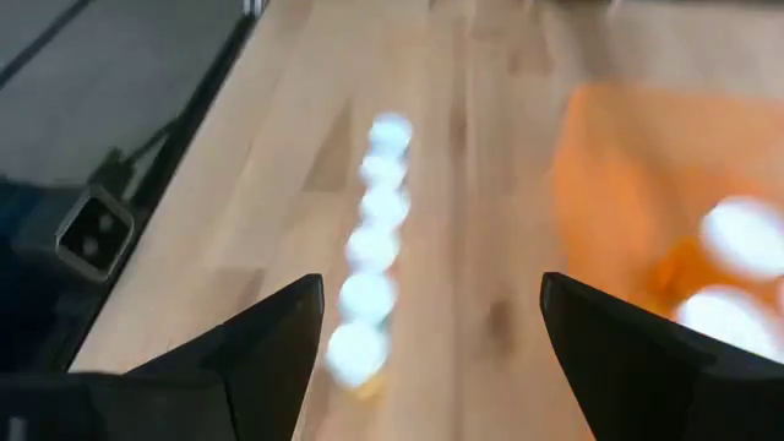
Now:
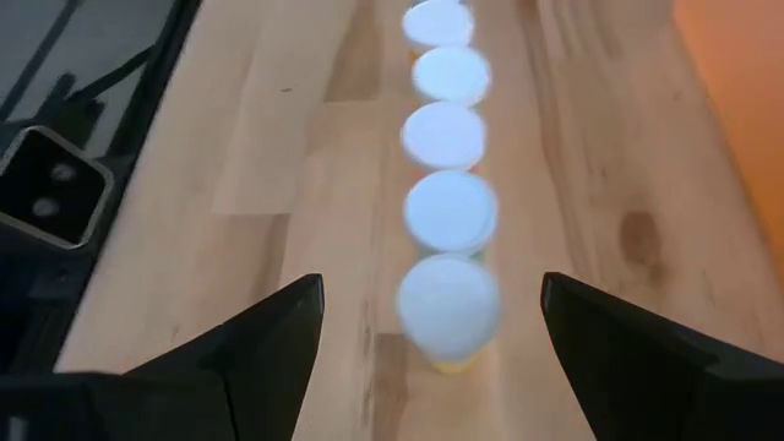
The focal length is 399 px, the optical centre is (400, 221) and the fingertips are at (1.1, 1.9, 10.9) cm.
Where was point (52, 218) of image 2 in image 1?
[93, 256]
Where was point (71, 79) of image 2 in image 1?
[118, 152]
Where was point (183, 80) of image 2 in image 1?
[196, 153]
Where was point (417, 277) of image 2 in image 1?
[342, 334]
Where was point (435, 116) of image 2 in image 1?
[370, 230]
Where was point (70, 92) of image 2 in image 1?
[119, 162]
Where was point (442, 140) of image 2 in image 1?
[373, 244]
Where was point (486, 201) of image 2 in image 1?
[392, 292]
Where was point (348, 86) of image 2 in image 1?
[322, 181]
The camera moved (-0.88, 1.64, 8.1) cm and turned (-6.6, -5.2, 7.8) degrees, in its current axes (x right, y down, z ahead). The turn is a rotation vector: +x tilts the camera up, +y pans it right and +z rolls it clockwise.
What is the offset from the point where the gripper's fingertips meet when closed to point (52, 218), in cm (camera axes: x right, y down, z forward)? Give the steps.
Match in image 1: (93, 256)
Lens distortion: small
Corrected for the turn = (93, 256) rotated by (6.6, 5.2, -7.8) degrees = (153, 245)
Shift in x = 153 - 52 = 101 px
Pixels from centre = 153 - 400 = -247 px
Depth = (focal length * move right - pixels from centre * move ahead) / shift = (399 * (-0.88) - (-247) * 8.1) / 101 = (-351.12 - (-2000.7)) / 101 = 1649.58 / 101 = 16.3 cm
Right of the camera ≈ -14.4 cm
Down from the camera ≈ -0.1 cm
From the fingertips = (right, down, depth) - fingertips = (-14.4, -0.1, 16.3) - (1.1, 1.9, 10.9) = (-15.5, -2.0, 5.4) cm
If I closed now, would that point be between the fingertips? no
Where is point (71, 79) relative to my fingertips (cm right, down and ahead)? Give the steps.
Match in image 1: (118, 152)
Lens distortion: small
Corrected for the turn = (118, 152) rotated by (6.6, 5.2, -7.8) degrees = (155, 145)
Shift in x = 155 - 71 = 84 px
Pixels from centre = 155 - 400 = -245 px
Depth = (focal length * move right - pixels from centre * move ahead) / shift = (399 * (-0.88) - (-245) * 8.1) / 84 = (-351.12 - (-1984.5)) / 84 = 1633.38 / 84 = 19.4 cm
Right of the camera ≈ -16.2 cm
Down from the camera ≈ -7.0 cm
From the fingertips = (right, down, depth) - fingertips = (-16.2, -7.0, 19.4) - (1.1, 1.9, 10.9) = (-17.3, -8.9, 8.5) cm
If I closed now, would that point be between the fingertips? no
